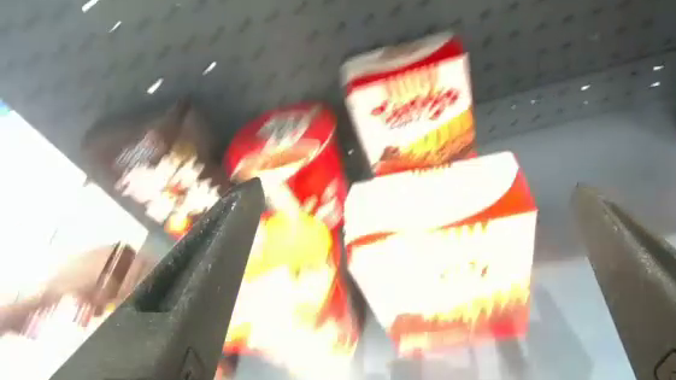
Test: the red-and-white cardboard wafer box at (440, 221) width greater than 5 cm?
Yes.
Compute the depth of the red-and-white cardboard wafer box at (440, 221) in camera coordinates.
Approximately 8.0 in.
